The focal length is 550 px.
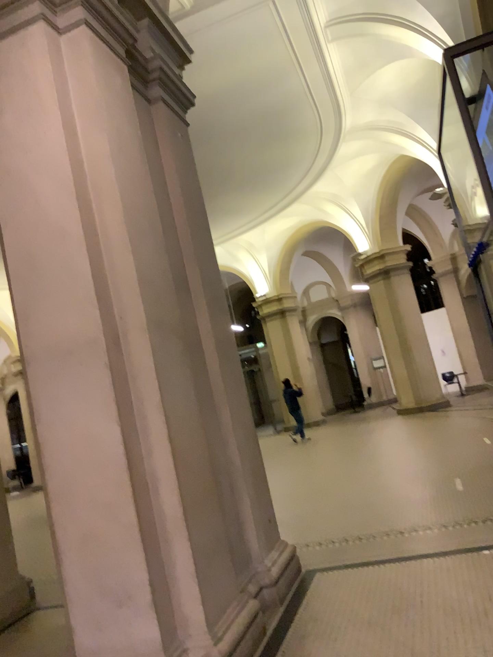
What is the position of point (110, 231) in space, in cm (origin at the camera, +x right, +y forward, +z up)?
(-80, 325, 54)

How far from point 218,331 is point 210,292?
32 centimetres

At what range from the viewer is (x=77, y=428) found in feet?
10.0

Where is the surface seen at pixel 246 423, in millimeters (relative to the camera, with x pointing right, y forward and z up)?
(10, 4406, -821)

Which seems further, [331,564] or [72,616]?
[331,564]

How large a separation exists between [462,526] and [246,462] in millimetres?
2004

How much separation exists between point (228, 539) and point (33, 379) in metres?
1.59

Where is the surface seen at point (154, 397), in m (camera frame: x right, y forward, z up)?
(-0.52, 3.10, -0.43)

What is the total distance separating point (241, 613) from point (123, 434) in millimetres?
1246

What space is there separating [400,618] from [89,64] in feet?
12.6

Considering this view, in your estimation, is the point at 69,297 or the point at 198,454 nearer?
the point at 69,297

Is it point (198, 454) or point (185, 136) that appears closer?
point (198, 454)

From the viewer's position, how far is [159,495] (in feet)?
9.86

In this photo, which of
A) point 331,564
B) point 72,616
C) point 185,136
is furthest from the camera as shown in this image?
point 185,136

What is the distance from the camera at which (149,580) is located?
2965mm

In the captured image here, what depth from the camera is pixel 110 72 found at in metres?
3.55

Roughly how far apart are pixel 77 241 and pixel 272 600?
8.47ft

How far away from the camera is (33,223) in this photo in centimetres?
324

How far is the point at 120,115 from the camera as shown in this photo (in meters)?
3.55

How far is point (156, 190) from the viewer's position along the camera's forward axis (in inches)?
151

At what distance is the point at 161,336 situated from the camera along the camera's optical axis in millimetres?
3270

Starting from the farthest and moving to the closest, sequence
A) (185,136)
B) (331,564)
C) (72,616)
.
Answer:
(185,136)
(331,564)
(72,616)

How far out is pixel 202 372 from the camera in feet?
12.9
